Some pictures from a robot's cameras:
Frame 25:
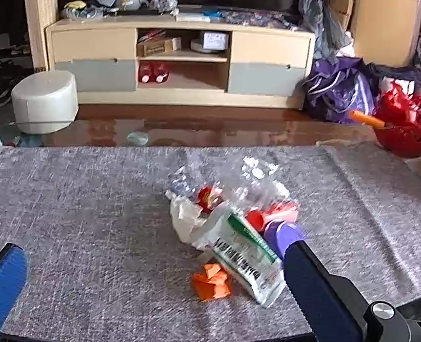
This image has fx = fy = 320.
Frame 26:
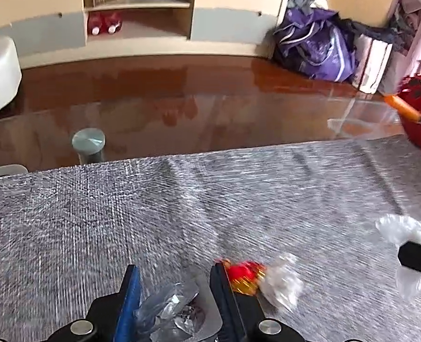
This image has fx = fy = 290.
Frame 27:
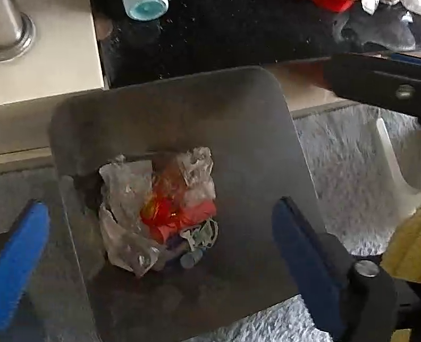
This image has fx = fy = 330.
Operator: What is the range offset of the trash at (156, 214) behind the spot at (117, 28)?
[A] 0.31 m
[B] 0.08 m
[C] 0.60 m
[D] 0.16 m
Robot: D
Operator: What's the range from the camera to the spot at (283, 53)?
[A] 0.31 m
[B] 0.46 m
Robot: A
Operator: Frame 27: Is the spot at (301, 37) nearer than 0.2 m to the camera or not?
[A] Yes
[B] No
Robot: B
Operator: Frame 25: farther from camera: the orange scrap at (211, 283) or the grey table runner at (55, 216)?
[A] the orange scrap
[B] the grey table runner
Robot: B
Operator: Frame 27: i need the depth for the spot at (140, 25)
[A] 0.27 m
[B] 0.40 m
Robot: A
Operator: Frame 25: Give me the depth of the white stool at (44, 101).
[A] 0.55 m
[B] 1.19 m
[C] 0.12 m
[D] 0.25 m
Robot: B
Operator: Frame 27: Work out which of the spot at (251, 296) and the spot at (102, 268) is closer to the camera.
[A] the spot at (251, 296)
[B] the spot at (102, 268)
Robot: A
